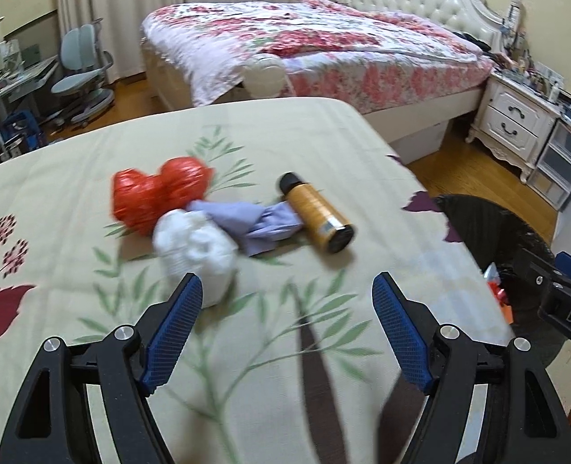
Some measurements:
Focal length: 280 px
Which sits in front relative to the camera, the white wad at (x=195, y=251) or the white nightstand at (x=515, y=119)? Reply in plain English. Answer: Of the white wad at (x=195, y=251) and the white nightstand at (x=515, y=119), the camera is closer to the white wad.
Is the gap between the camera and the black cap at (x=290, y=182) smaller than 47 centimeters? Answer: Yes.
Report the depth value at the floral quilt at (x=310, y=43). Answer in centimetres. Reply in plain English. Answer: Looking through the camera, the floral quilt at (x=310, y=43) is about 58.6 centimeters away.
How far back from the lens is the red crumpled bag at (x=153, y=193)? Answer in centimetres. Reply in plain English. Answer: From where the picture was taken, the red crumpled bag at (x=153, y=193) is about 16.5 centimeters away.
Report the depth value at the floral tablecloth at (x=64, y=168). Answer in centimetres. Reply in plain English. Answer: Looking through the camera, the floral tablecloth at (x=64, y=168) is about 24.0 centimeters away.
How much farther off is the bin at (x=484, y=231) than the point at (x=175, y=148)? Answer in centimetres. Reply in plain English. Answer: Taking the point at (x=175, y=148) as the reference, the bin at (x=484, y=231) is farther away by 7.8 centimeters.
How much farther into the scene does the point at (x=318, y=47) lie than the point at (x=132, y=209)? Answer in centimetres. Reply in plain English. Answer: The camera's distance to the point at (x=318, y=47) is greater than its distance to the point at (x=132, y=209) by 43.0 centimeters.
Checking: how far is the point at (x=225, y=357) from my camera right now? Answer in centimetres. Reply in plain English. Answer: The distance between the lens and the point at (x=225, y=357) is 13.5 centimeters.
